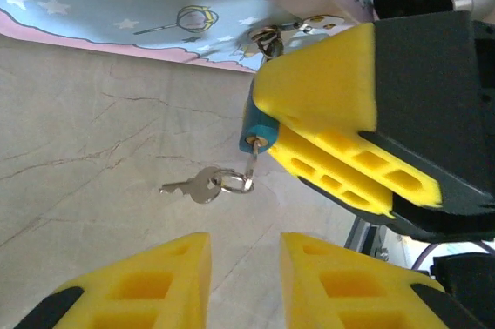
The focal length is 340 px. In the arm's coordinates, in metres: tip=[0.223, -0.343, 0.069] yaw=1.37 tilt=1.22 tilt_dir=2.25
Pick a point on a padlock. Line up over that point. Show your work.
Padlock: pixel (257, 134)
Where the gripper would land: (114, 250)
Offset right in the image ≈ 0.008 m
Offset up in the image ≈ 0.035 m
Image right, in the arm's axes = (cos(yaw), sin(yaw)) = (cos(1.37), sin(1.37)) = (0.199, 0.980)
Image up, in the arm's axes = (-sin(yaw), cos(yaw)) = (-0.980, 0.199)
Move = offset right × image right + offset up × image up = 0.008 × (0.199, 0.980) + 0.035 × (-0.980, 0.199) = (-0.033, 0.015) m
Target = tip + move = (0.223, -0.343) + (-0.033, 0.015) = (0.190, -0.328) m
Length of the move = √((-0.033)² + 0.015²) = 0.036 m
Lined up before the move (within 0.02 m)? 0.036 ≥ 0.02, so no
